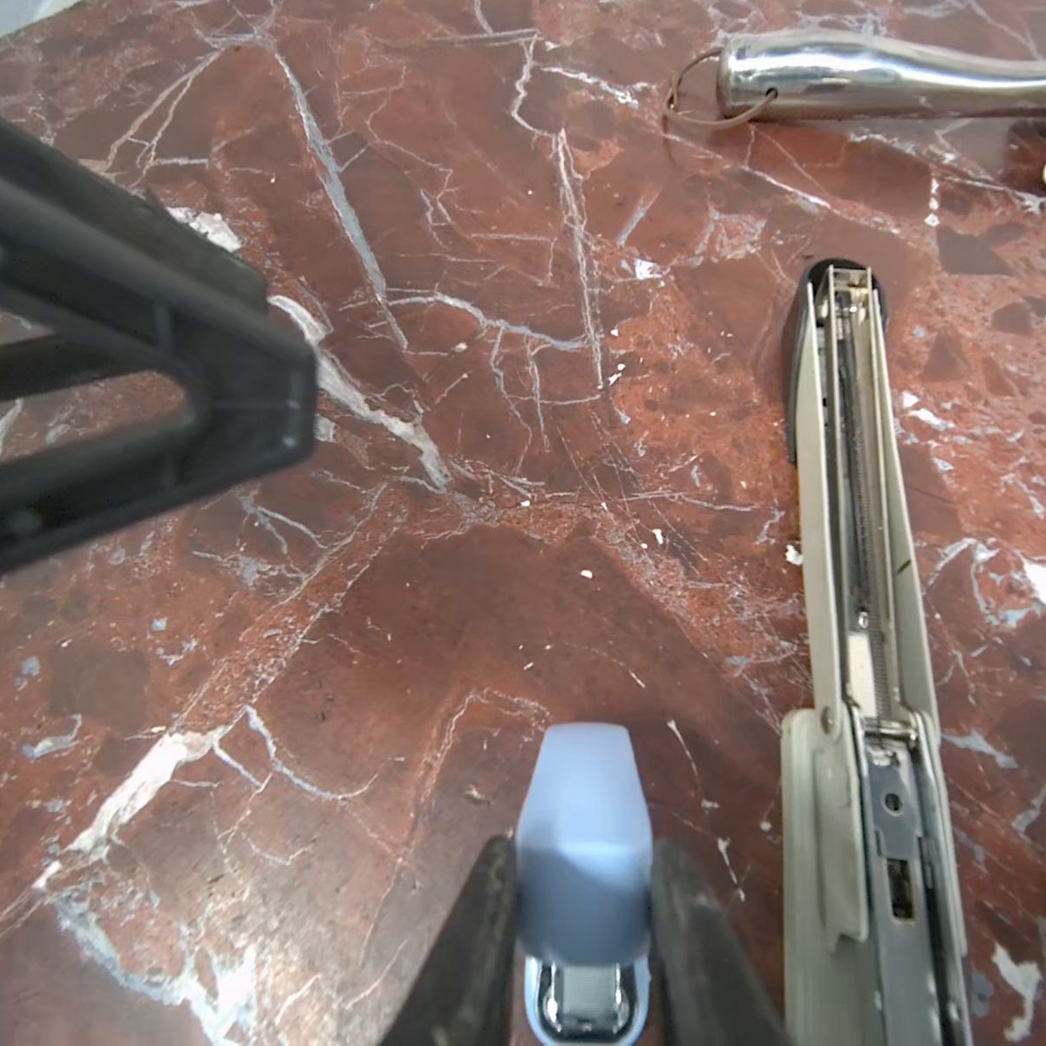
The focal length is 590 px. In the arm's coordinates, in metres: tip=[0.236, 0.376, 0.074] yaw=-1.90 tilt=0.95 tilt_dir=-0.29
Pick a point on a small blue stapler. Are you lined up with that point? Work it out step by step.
Small blue stapler: pixel (580, 798)
Going straight down, the gripper lands at: (569, 864)
Offset right in the picture ≈ 0.001 m
Offset up in the picture ≈ 0.009 m
Picture right, in the arm's axes = (cos(yaw), sin(yaw)) = (cos(-1.90), sin(-1.90)) = (-0.323, -0.946)
Picture up, in the arm's axes = (-sin(yaw), cos(yaw)) = (0.946, -0.323)
Move = offset right * picture right + offset up * picture up = 0.001 * (-0.323, -0.946) + 0.009 * (0.946, -0.323) = (0.008, -0.004) m
Goal = tip + move = (0.236, 0.376) + (0.008, -0.004) = (0.244, 0.372) m
Distance to move = sqrt(0.008^2 + (-0.004)^2) = 0.009 m
Lined up (within 0.02 m)? 0.009 < 0.02, so yes
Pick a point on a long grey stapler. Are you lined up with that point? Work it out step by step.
Long grey stapler: pixel (852, 506)
Going straight down, the gripper lands at: (569, 864)
Offset right in the picture ≈ 0.077 m
Offset up in the picture ≈ 0.082 m
Picture right, in the arm's axes = (cos(yaw), sin(yaw)) = (cos(-1.90), sin(-1.90)) = (-0.323, -0.946)
Picture up, in the arm's axes = (-sin(yaw), cos(yaw)) = (0.946, -0.323)
Move = offset right * picture right + offset up * picture up = 0.077 * (-0.323, -0.946) + 0.082 * (0.946, -0.323) = (0.053, -0.099) m
Goal = tip + move = (0.236, 0.376) + (0.053, -0.099) = (0.289, 0.277) m
Distance to move = sqrt(0.053^2 + (-0.099)^2) = 0.112 m
Lined up (within 0.02 m)? 0.112 >= 0.02, so no
